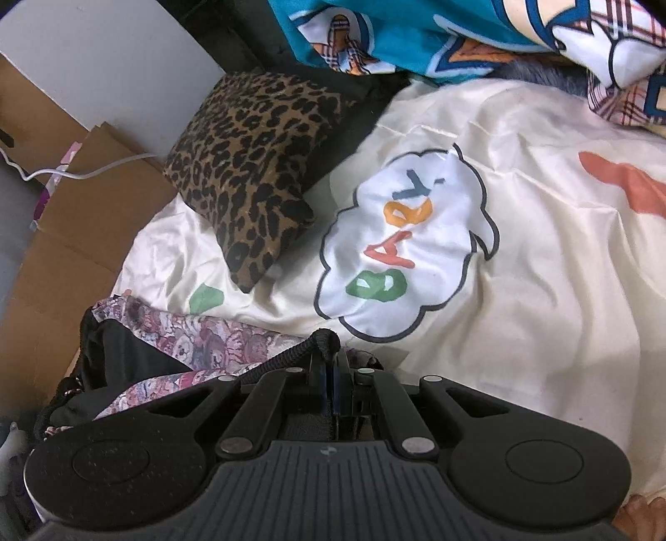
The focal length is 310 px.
### What distance is the teal blanket @ (416,33) from the camera at?
Approximately 10 inches.

### What is the distance between the camera and the cream cover @ (540,270)?
About 6 inches from the camera.

### Find the depth of the spot at pixel (577,238).
It's 6 inches away.

